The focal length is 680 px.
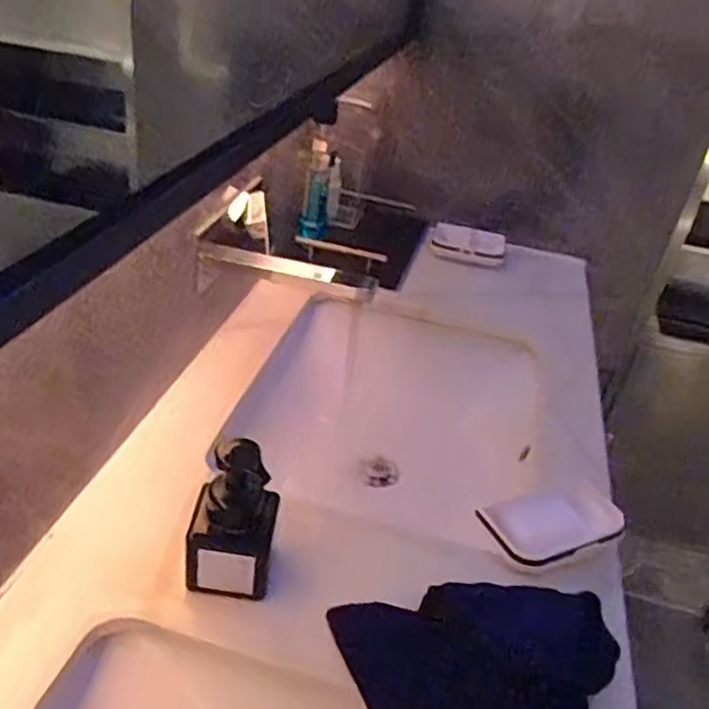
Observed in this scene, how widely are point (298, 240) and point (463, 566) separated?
72.9 centimetres

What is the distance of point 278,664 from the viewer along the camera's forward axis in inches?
20.45

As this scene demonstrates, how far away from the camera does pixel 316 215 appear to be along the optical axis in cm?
122.2

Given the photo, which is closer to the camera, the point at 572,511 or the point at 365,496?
the point at 572,511

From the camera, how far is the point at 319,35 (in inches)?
41.80

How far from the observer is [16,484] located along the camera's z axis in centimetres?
50.9

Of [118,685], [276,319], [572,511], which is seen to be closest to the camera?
[118,685]

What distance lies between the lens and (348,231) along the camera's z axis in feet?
4.496

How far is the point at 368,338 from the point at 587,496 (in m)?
0.491

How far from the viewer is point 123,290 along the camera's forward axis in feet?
2.099

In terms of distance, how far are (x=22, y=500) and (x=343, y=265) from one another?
770 mm

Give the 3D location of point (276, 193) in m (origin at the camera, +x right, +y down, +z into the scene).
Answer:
(-0.131, -0.268, 1.156)

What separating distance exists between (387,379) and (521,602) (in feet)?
1.906

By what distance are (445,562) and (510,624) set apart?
9.4 centimetres

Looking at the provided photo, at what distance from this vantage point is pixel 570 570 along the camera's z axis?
1.996ft

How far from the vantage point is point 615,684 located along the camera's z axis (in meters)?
0.496

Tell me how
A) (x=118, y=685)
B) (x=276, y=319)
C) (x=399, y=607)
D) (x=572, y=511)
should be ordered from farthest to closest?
(x=276, y=319), (x=572, y=511), (x=399, y=607), (x=118, y=685)

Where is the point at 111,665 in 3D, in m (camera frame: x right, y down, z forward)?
(-0.193, 0.247, 0.517)

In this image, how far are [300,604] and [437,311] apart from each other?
0.649 m

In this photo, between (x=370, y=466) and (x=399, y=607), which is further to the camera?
(x=370, y=466)

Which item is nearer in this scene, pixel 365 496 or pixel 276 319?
pixel 276 319

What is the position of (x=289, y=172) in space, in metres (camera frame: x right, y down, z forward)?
(-0.107, -0.297, 1.136)

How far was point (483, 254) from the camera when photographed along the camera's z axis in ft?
4.167
